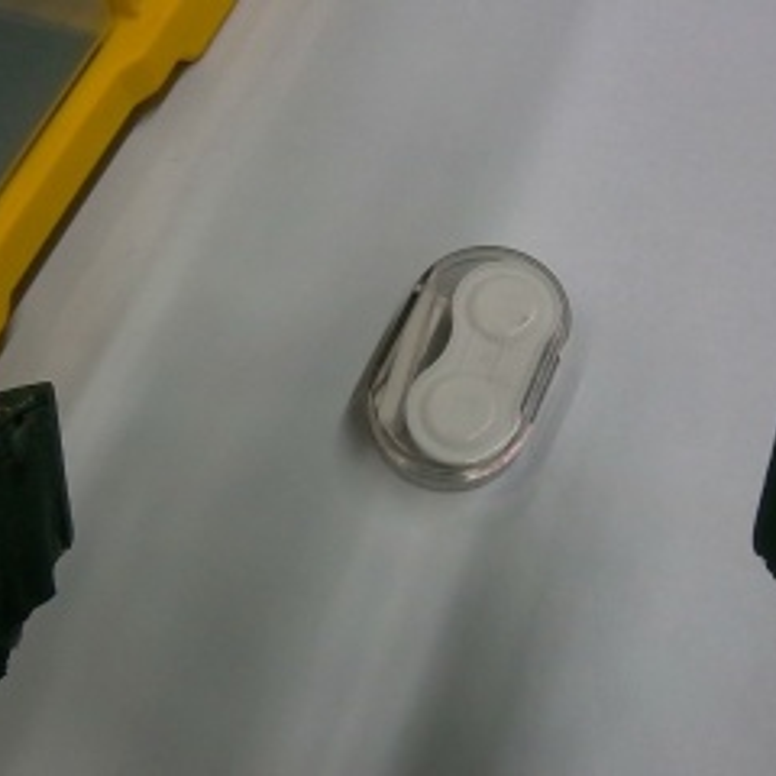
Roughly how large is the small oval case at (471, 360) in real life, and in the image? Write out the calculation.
Physical size ≈ 6.4 cm
Edges: (405, 477), (529, 261)
Size in the image = √((529 - 405)² + (477 - 261)²) = 249 px
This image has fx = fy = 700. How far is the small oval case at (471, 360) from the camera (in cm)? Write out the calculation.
Depth = focal length · physical size / size in the image = 700 · 6.4 / 249 = 18.0 cm
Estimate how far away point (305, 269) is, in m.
0.21
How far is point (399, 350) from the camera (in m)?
0.17
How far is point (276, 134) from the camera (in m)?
0.23
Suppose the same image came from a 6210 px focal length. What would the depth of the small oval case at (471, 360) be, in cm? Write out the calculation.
Depth = focal length · physical size / size in the image = 6210 · 6.4 / 249 = 159.6 cm
